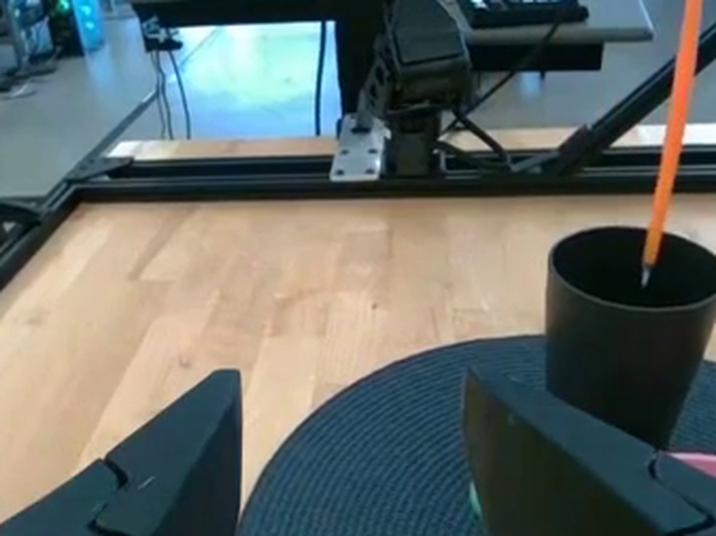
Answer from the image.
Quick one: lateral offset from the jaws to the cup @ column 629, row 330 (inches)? 5.5 inches to the right
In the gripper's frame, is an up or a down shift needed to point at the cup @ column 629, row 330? down
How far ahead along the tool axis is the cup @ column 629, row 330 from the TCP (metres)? 0.174 metres
